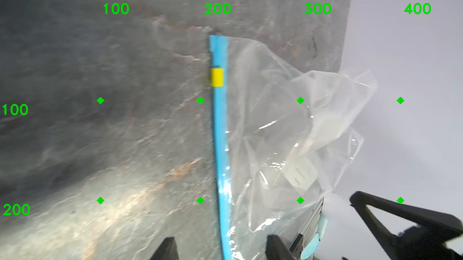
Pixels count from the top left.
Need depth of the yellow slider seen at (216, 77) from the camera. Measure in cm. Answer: 16.0
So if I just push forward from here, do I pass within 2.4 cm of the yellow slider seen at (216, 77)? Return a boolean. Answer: False
